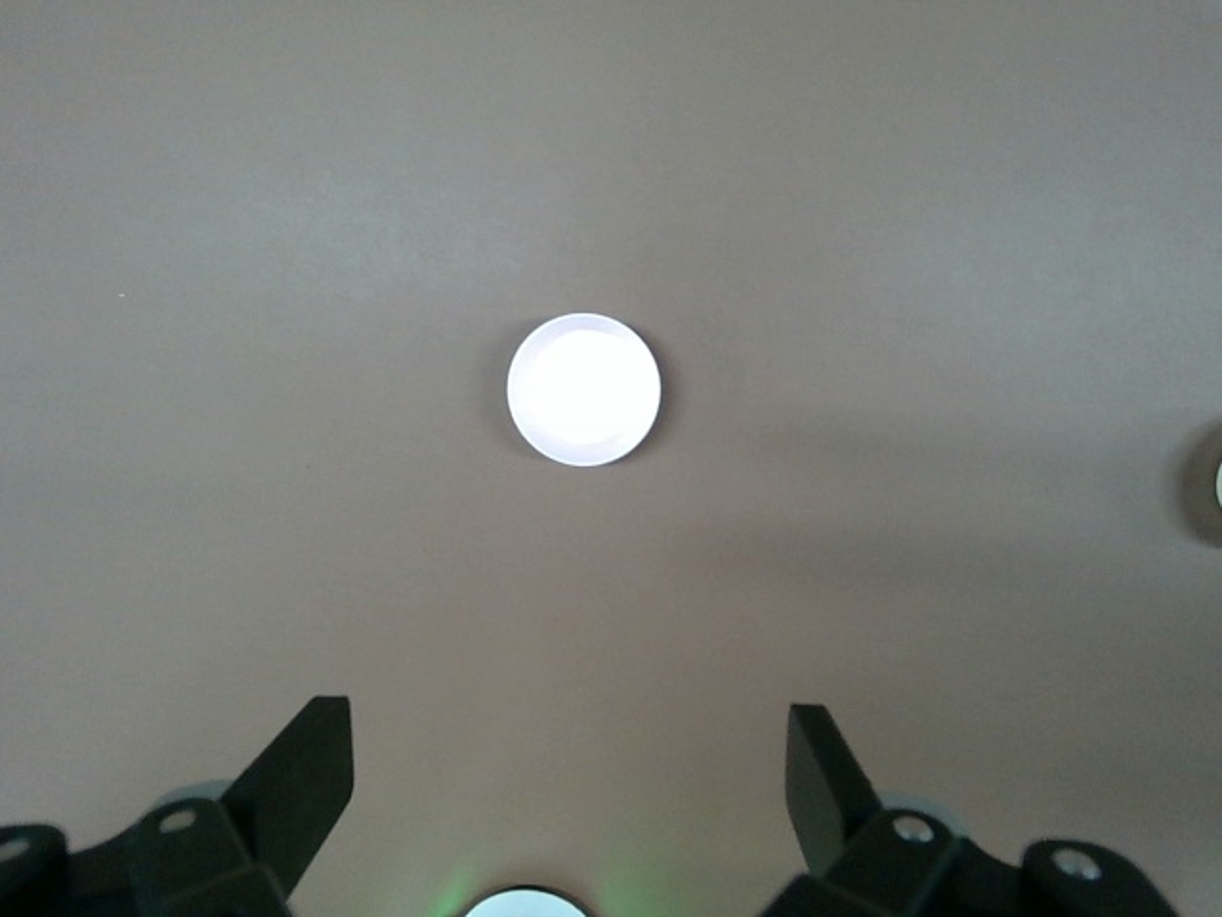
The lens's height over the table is 24.7 inches.
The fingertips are 18.8 inches off the table.
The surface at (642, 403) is 0.7 inches above the table.
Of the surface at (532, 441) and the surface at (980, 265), the surface at (532, 441) is higher.
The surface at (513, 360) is 0.9 inches above the table.
